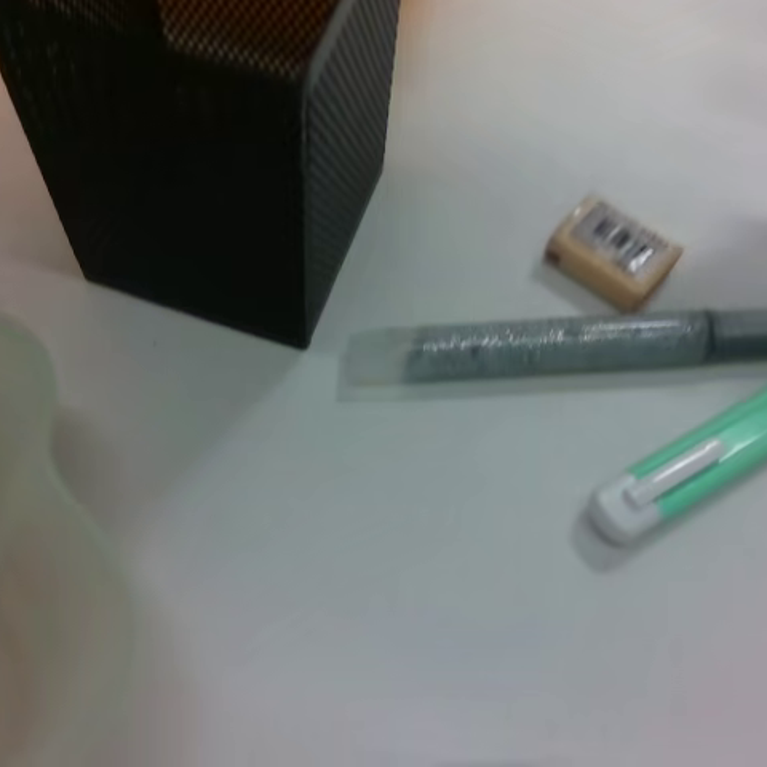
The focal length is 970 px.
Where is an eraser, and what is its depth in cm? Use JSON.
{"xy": [598, 246], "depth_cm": 27.7}
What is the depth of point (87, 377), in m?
0.277
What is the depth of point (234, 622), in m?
0.246
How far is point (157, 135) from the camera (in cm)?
21.2
